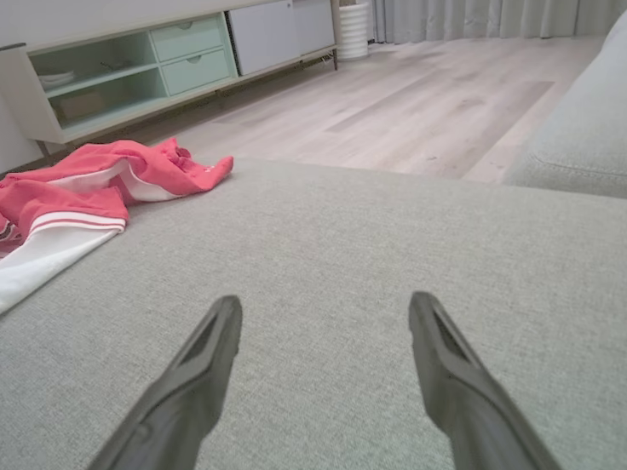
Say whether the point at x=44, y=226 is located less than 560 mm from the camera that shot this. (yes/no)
Yes

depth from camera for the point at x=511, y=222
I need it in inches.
Roughly 11.6 in

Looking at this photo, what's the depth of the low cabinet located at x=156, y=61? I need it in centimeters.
Roughly 202.9 cm

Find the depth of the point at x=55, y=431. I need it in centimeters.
Roughly 20.2 cm

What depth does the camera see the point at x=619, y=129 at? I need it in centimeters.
Roughly 48.8 cm

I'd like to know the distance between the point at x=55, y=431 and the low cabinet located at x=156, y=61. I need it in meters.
Roughly 2.123 m

